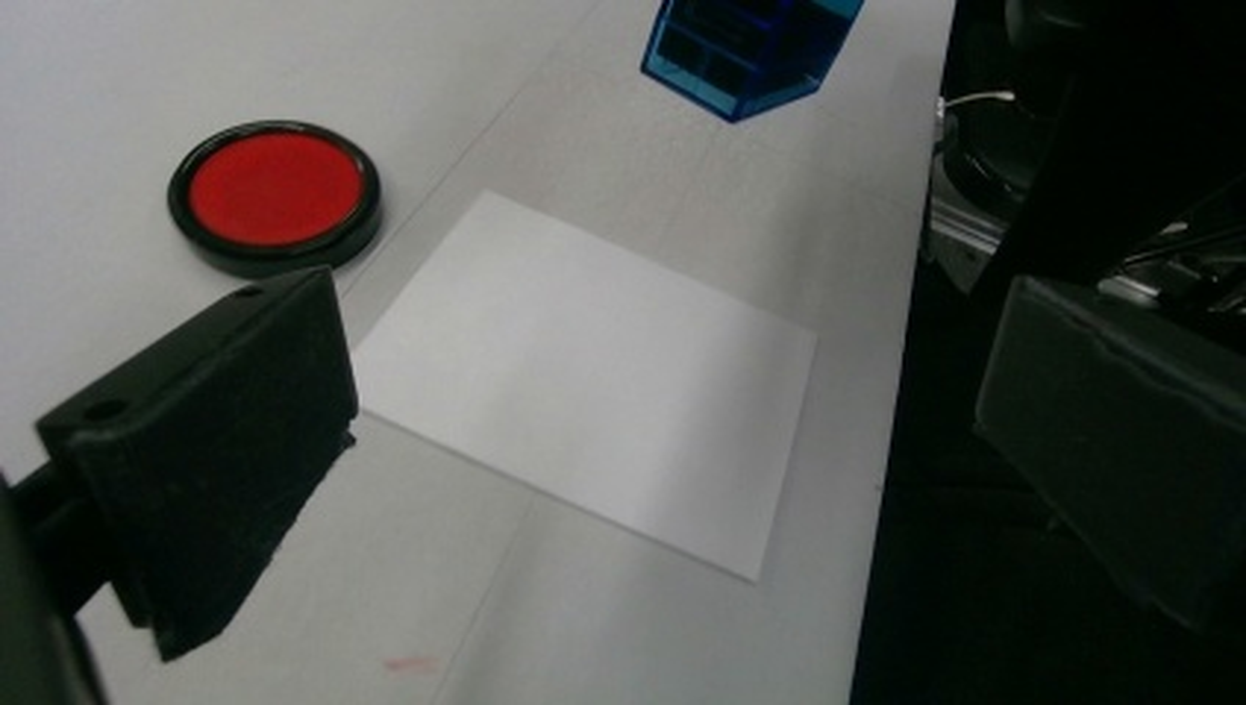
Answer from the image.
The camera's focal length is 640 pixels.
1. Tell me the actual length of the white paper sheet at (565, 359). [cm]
14.8 centimetres.
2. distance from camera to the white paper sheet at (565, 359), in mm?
225 millimetres.
